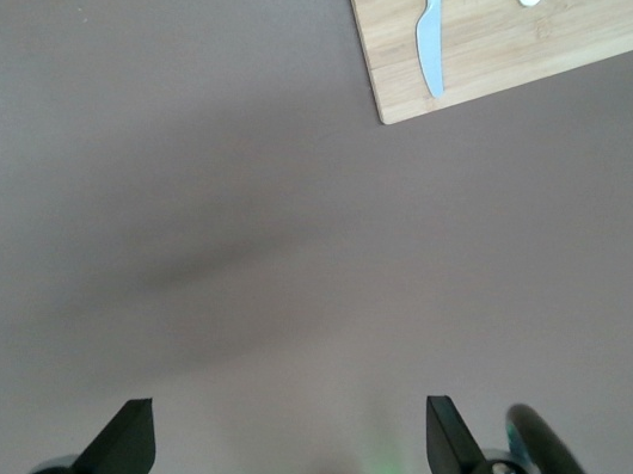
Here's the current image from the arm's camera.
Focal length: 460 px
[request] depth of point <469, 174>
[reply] About 50 cm
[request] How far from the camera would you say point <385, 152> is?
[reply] About 48 cm
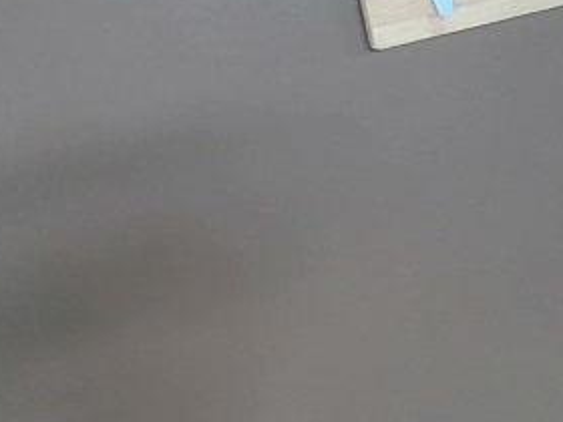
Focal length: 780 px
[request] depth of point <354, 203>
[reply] About 62 cm
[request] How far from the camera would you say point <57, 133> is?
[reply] About 59 cm
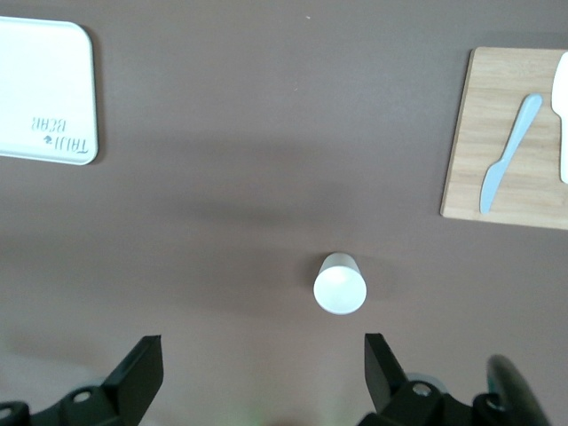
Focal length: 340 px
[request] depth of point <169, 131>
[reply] About 56 cm
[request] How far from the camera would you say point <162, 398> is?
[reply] About 71 cm
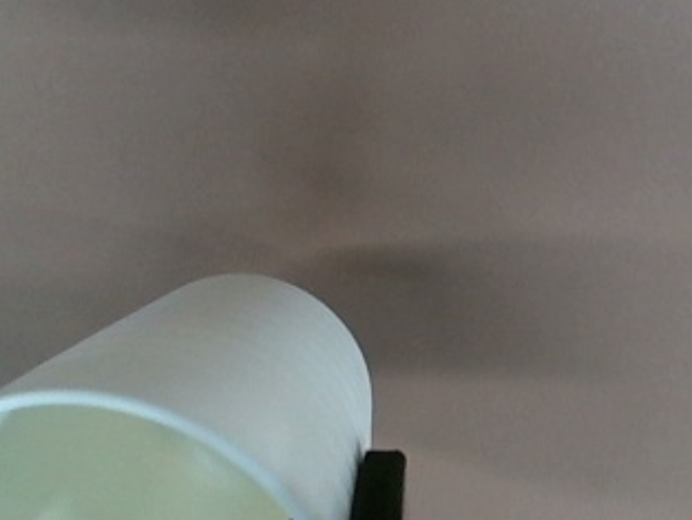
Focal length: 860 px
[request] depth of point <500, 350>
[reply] About 22 cm
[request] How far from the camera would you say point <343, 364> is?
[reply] About 18 cm
